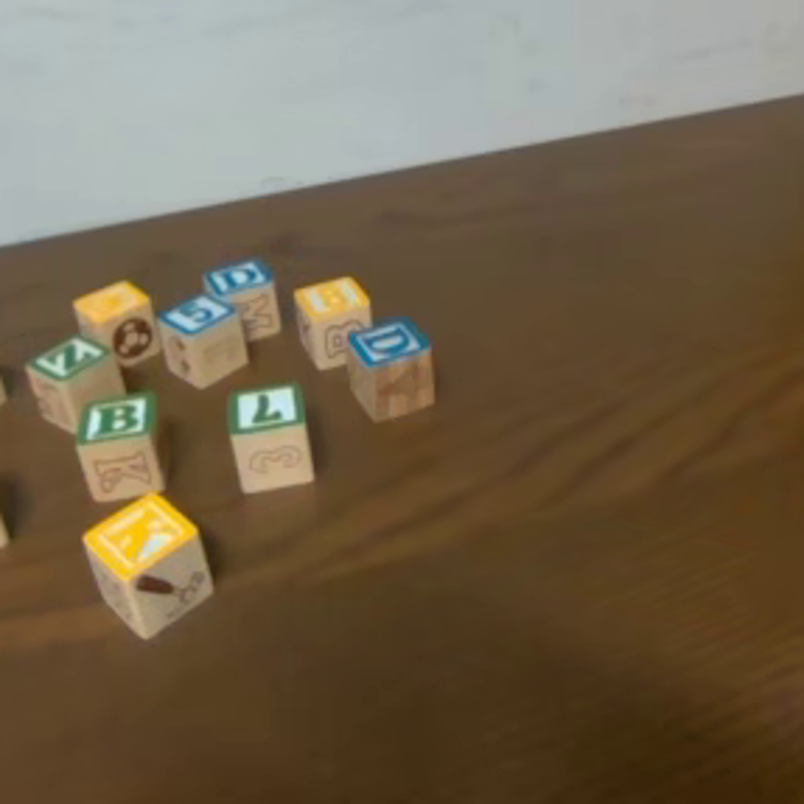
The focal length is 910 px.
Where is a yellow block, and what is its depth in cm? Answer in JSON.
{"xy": [149, 528], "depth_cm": 31.0}
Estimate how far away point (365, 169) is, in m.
0.645
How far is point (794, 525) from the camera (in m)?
0.328
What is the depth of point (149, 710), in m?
0.282
